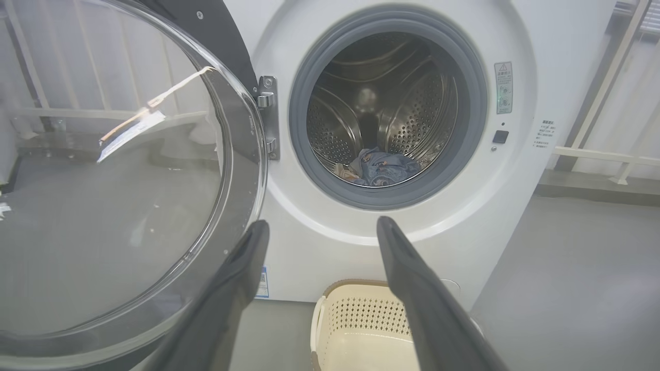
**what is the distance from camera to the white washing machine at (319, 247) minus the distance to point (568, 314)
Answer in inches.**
-3.7

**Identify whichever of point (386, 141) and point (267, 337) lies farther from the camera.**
point (386, 141)

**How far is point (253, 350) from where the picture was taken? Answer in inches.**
19.7

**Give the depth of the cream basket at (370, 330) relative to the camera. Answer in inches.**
21.2

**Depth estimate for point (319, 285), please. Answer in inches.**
22.1

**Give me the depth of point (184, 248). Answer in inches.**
11.6

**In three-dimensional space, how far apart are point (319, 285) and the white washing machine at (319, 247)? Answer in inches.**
4.4

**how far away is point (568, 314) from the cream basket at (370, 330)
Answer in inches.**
20.7

